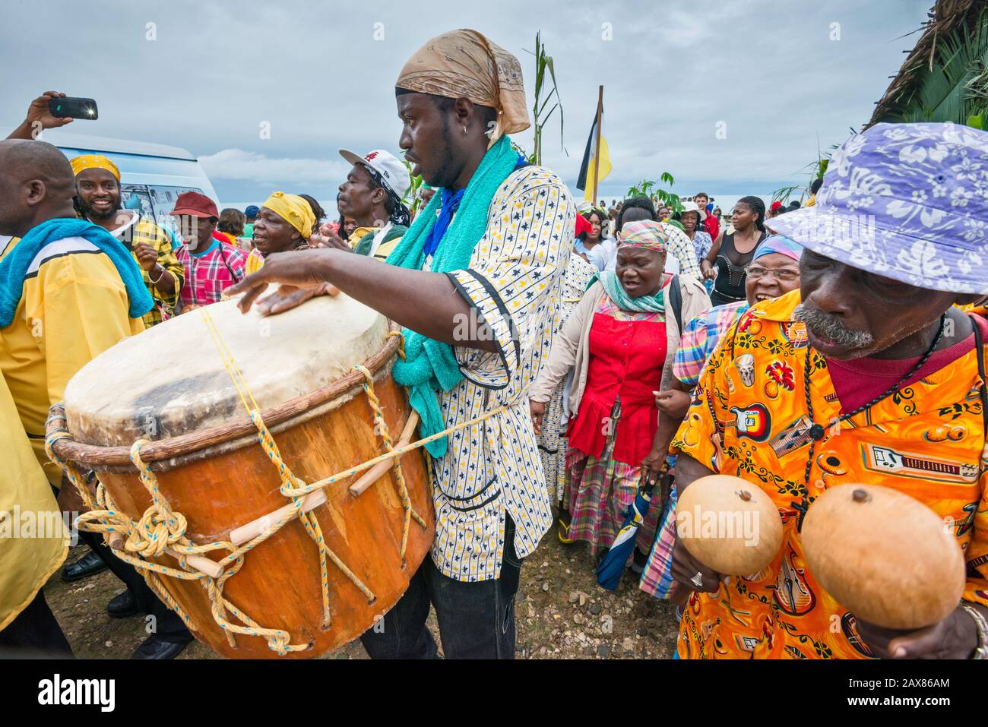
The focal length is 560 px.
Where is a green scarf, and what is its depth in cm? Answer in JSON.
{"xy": [450, 257], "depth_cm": 89.4}
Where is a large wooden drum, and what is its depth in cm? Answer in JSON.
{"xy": [244, 474], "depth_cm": 76.0}
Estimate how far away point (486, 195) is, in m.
0.913
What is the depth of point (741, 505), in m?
0.773
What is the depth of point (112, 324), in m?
1.325
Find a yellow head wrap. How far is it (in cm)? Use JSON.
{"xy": [470, 76], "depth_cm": 91.5}
